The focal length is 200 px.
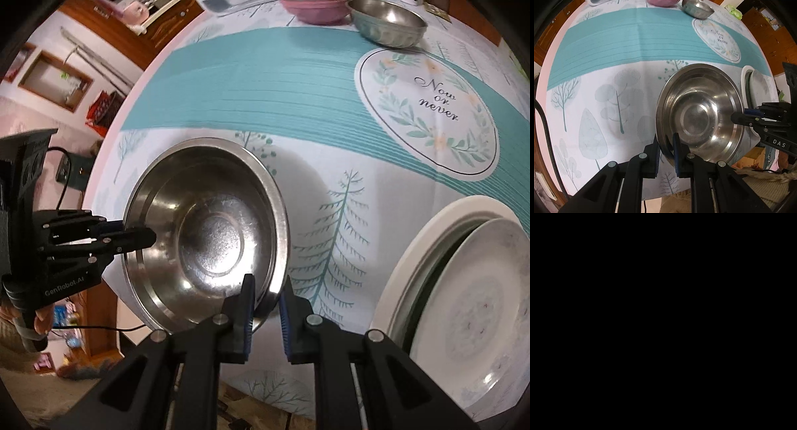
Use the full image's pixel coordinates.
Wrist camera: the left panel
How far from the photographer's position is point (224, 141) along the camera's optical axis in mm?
129

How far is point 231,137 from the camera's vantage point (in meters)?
0.19

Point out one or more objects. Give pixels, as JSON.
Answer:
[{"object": "smaller steel bowl", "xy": [387, 21]}]

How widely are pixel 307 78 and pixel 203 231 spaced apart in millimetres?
197

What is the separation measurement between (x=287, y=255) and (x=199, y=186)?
0.10m

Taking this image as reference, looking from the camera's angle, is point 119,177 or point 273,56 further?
point 119,177

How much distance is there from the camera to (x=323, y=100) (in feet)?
0.55

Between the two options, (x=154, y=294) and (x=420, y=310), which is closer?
(x=420, y=310)

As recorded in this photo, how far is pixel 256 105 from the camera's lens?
0.19 metres

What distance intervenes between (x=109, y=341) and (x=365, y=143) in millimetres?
2041

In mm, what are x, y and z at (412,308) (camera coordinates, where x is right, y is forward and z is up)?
(108, 112, -59)

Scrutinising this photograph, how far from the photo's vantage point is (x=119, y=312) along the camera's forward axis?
3.963ft

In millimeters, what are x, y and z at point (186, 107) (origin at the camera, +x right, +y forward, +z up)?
(-108, 225, 164)

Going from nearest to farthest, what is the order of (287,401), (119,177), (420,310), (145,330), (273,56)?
(420,310) → (287,401) → (273,56) → (119,177) → (145,330)

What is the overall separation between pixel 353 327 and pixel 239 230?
0.405 feet

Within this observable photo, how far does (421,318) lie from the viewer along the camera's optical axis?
11.6 cm

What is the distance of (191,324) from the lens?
0.491 feet

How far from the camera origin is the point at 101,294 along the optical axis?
106.3 centimetres
